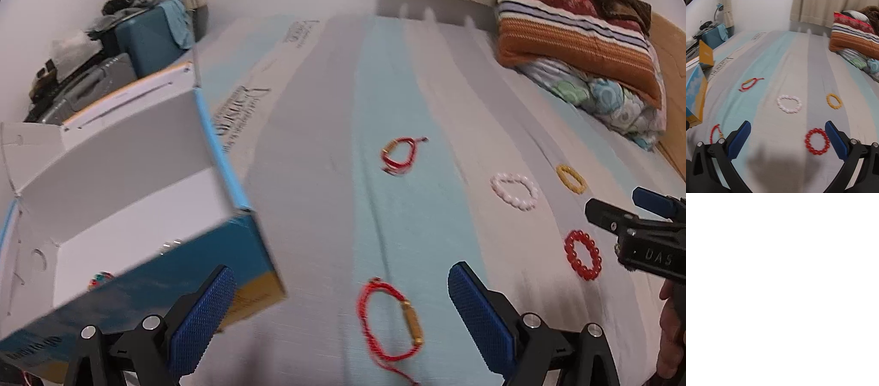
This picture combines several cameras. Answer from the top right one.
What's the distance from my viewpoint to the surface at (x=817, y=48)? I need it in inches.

25.2 in

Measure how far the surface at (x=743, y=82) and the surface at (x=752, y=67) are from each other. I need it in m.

0.120 m

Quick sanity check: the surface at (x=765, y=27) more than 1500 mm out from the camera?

No

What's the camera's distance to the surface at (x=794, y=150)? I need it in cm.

19.6 cm

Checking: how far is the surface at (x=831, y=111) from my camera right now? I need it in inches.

10.6 in

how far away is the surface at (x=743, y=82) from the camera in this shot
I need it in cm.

34.0 cm

